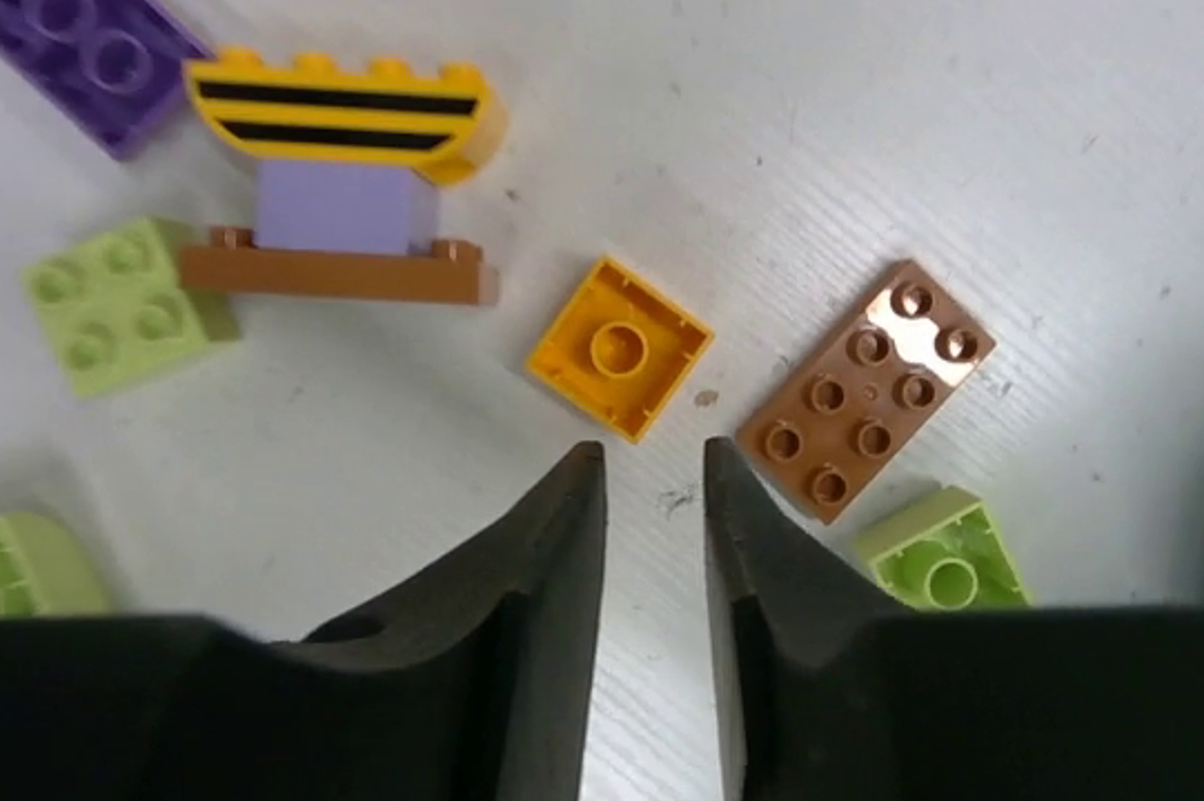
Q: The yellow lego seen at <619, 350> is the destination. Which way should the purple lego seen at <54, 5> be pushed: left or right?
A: right
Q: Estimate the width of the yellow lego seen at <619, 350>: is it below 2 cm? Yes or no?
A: no
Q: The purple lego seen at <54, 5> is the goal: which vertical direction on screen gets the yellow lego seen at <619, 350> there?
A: up
